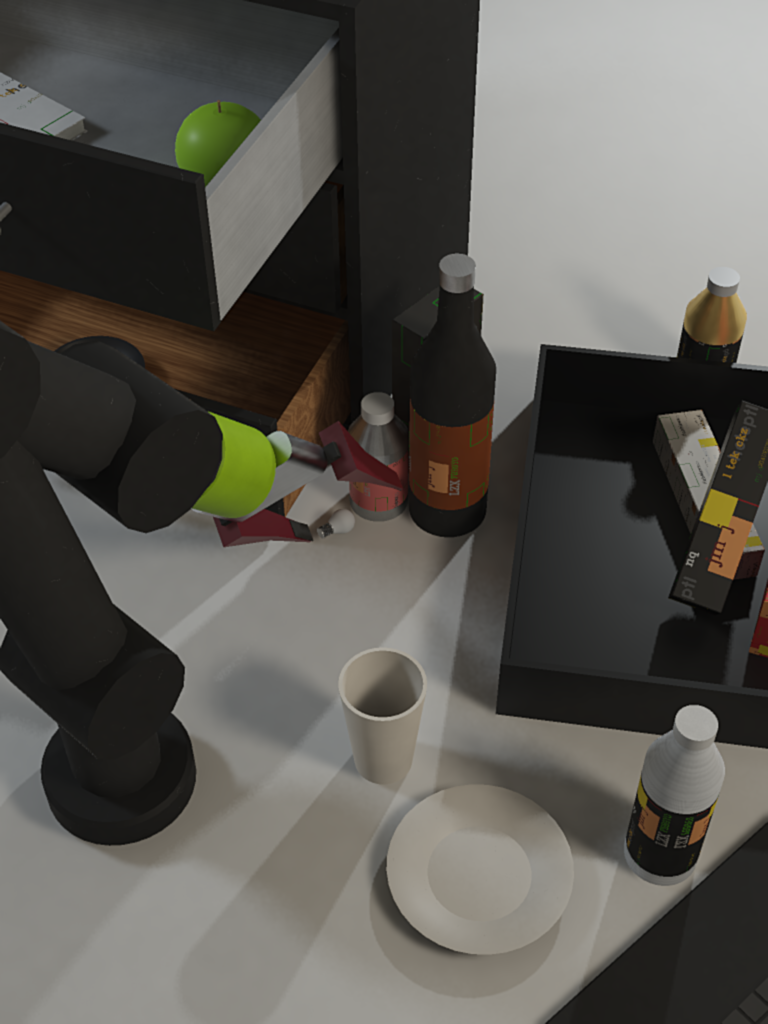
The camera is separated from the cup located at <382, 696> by 1.22 metres.
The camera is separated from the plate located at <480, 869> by 1.17 metres.
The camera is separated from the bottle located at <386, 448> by 1.35 metres.
